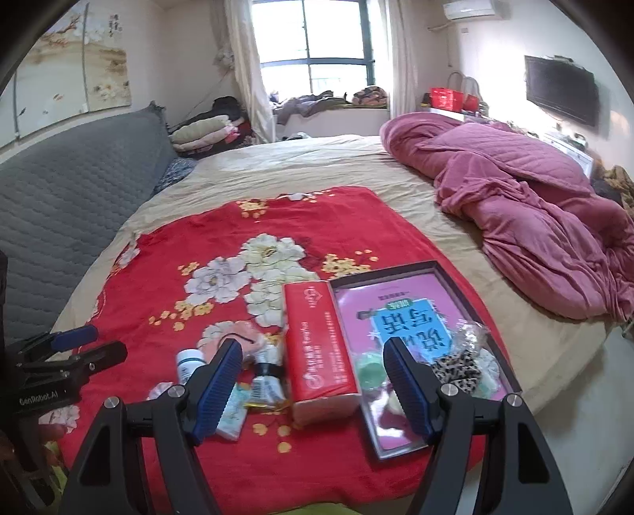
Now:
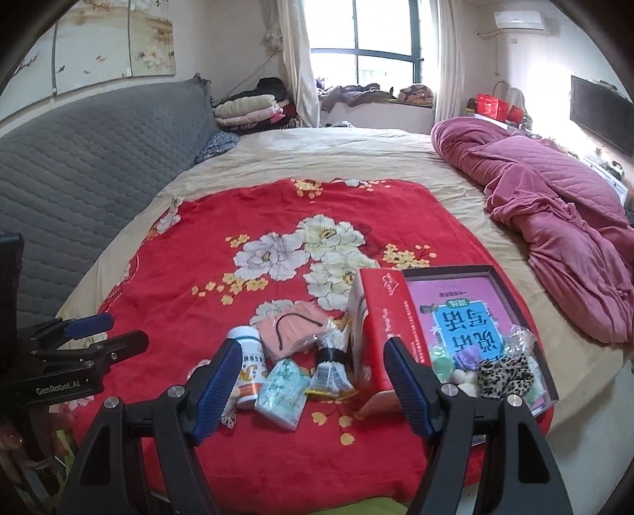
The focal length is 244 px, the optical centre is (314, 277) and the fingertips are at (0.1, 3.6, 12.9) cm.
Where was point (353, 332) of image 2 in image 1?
[284, 347]
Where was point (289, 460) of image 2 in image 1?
[233, 468]
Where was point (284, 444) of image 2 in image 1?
[228, 454]
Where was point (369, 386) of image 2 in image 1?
[290, 398]
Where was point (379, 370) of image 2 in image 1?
[297, 383]
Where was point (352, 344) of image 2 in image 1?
[285, 357]
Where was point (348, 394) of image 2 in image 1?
[283, 405]
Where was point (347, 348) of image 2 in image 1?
[281, 362]
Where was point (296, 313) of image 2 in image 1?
[234, 332]
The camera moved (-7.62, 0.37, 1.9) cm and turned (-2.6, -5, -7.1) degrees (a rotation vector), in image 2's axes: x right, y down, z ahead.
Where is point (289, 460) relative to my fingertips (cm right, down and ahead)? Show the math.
Same point in image 1: (233, 468)
Lens distortion: too large to triangulate
Depth by eye ≈ 21.7 cm
Right of the camera ≈ -2.8 cm
Down from the camera ≈ 20.7 cm
Offset = (right, down, depth) - fingertips = (-2.8, 20.7, 21.7) - (0.1, 3.6, 12.9) = (-2.9, 17.1, 8.8) cm
Between the fingers? no
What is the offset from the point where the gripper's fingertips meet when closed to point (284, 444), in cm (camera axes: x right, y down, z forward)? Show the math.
Same point in image 1: (228, 454)
Lens distortion: too large to triangulate
Depth by eye ≈ 23.2 cm
Right of the camera ≈ -3.4 cm
Down from the camera ≈ 19.3 cm
Offset = (right, down, depth) - fingertips = (-3.4, 19.3, 23.2) - (0.1, 3.6, 12.9) = (-3.5, 15.7, 10.3) cm
Between the fingers? no
